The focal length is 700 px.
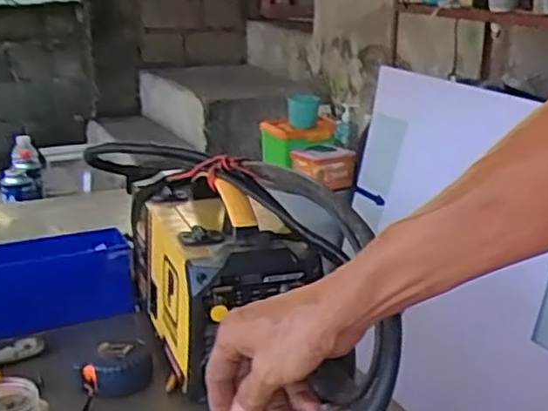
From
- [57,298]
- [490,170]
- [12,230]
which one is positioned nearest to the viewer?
[490,170]

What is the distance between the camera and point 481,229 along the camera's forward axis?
1.388 ft

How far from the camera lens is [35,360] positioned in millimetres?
848

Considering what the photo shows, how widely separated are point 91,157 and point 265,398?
61.8 cm

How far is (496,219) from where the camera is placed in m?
0.419

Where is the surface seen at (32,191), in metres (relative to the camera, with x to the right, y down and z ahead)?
(-0.558, -0.033, 1.639)

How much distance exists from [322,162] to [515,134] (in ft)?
6.689

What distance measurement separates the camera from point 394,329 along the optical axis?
0.527m

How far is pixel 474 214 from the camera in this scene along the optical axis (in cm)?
42.4

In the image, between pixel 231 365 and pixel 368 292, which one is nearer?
pixel 368 292

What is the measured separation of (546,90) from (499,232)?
1986 millimetres

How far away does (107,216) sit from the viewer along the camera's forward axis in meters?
1.462

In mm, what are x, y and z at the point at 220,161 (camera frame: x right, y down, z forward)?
(-63, -52, 833)

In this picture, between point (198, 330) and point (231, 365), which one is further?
point (198, 330)

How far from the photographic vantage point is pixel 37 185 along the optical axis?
5.467ft

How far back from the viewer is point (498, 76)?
225.9 centimetres

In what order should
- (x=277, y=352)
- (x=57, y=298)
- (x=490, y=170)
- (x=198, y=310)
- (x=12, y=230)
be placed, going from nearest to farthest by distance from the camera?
(x=490, y=170), (x=277, y=352), (x=198, y=310), (x=57, y=298), (x=12, y=230)

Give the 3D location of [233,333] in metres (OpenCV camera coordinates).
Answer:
(-0.028, 0.090, 0.487)

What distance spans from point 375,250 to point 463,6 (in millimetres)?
1733

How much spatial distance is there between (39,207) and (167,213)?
0.611 meters

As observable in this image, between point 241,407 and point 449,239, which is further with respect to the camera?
point 241,407

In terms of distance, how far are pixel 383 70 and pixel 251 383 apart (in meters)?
1.830

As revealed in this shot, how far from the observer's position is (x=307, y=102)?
257.3cm
